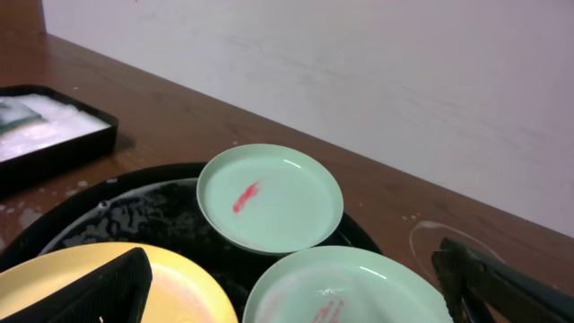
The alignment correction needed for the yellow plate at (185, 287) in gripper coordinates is 88 mm to the left and 136 mm down.
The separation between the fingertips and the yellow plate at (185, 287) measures 198 mm.
